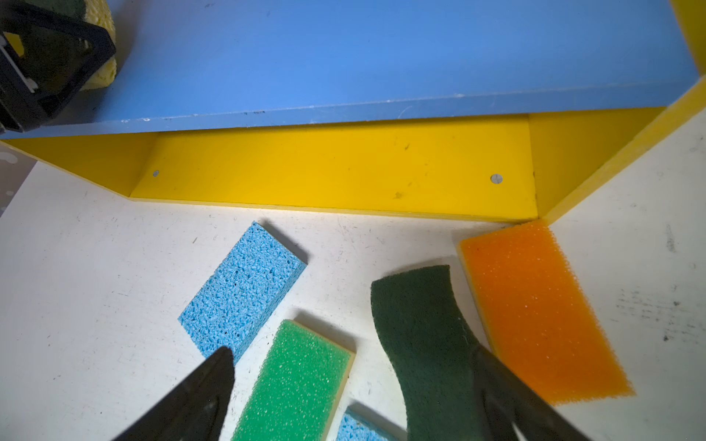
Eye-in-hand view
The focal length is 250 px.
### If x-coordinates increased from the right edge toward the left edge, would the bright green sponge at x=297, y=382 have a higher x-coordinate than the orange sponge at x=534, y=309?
yes

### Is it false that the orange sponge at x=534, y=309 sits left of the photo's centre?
yes

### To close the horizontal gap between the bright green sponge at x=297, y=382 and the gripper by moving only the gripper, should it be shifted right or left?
left

